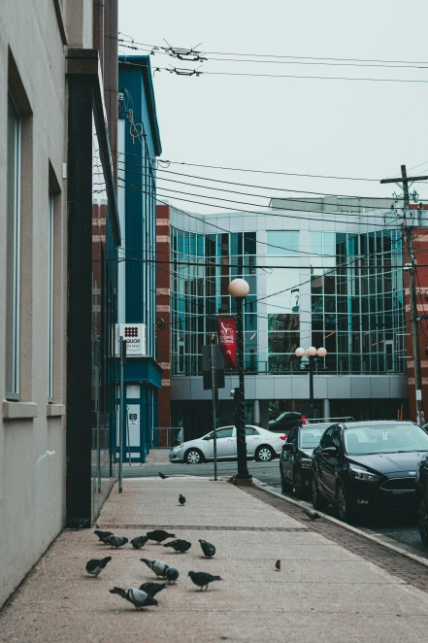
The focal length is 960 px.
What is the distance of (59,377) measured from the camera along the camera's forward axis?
35.0ft

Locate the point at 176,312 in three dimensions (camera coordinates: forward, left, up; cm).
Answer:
(6239, 246, 60)

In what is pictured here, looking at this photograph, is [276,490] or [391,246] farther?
[391,246]

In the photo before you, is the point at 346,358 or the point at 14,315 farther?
the point at 346,358

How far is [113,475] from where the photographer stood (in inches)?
809

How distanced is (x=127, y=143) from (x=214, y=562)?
1290 inches

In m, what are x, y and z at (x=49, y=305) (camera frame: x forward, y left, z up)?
(9.85, 1.69, 0.16)

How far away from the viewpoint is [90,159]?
37.3ft

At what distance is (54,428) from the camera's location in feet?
32.8

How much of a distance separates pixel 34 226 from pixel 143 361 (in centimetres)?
3180

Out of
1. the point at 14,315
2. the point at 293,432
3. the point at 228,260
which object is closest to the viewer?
the point at 14,315

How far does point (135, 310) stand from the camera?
4043cm

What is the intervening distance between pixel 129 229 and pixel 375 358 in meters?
28.6

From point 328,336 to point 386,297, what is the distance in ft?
16.1

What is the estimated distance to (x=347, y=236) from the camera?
6431cm

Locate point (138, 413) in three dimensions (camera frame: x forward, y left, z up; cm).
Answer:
(3943, 311, -377)

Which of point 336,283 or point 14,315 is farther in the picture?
point 336,283

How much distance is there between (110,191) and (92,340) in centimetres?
723

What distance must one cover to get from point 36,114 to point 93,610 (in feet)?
14.2

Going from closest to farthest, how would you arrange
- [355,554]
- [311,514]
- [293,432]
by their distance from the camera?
1. [355,554]
2. [311,514]
3. [293,432]

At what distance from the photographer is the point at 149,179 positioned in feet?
152

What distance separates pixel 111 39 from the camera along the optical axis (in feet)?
71.6

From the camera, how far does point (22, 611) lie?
21.2 feet
